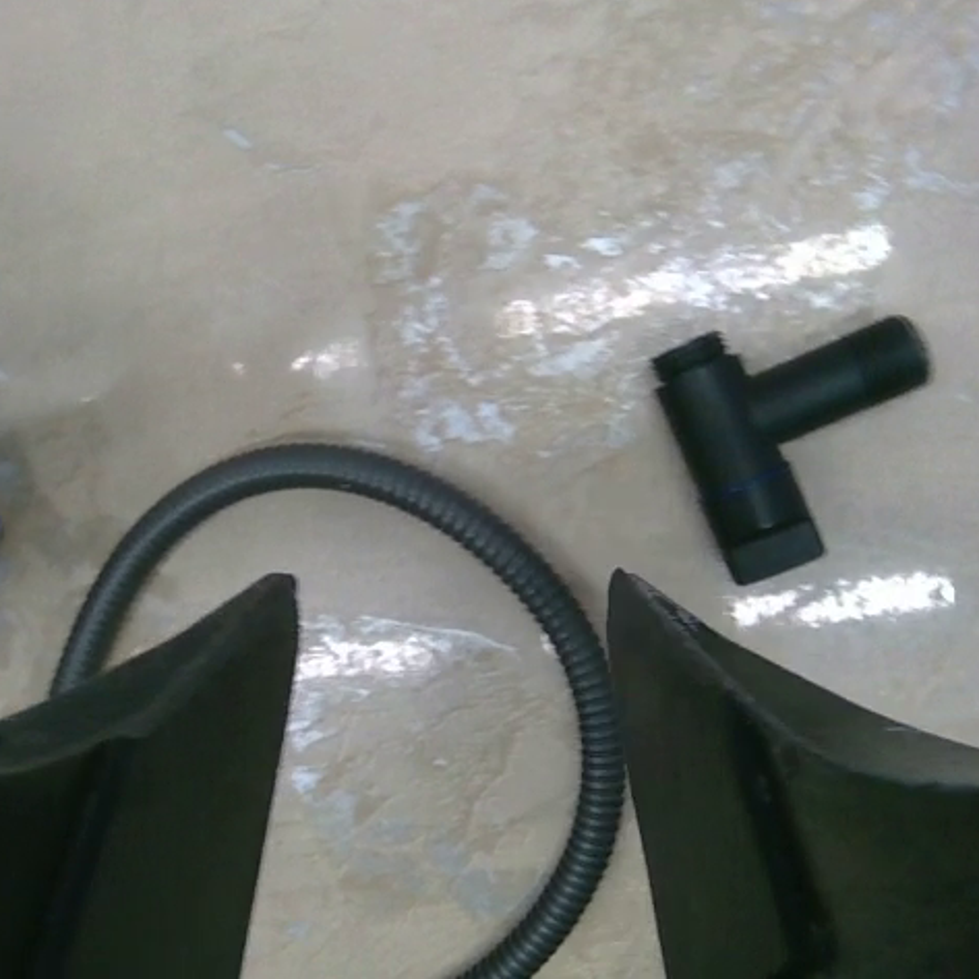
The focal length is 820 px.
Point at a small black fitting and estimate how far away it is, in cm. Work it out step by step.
Position in the image: (727, 414)
Edges: (691, 473), (924, 382)
Apparent size = sqrt((924 - 691)**2 + (473 - 382)**2) = 250 px
True size ~ 6.0 cm
Depth = focal length * true size / apparent size = 820 * 6.0 / 250 = 19.7 cm
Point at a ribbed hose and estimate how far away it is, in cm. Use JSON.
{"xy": [290, 466], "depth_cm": 24.1}
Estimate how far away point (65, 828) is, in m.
0.064
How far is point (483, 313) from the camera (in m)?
0.234
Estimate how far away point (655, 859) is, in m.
0.116
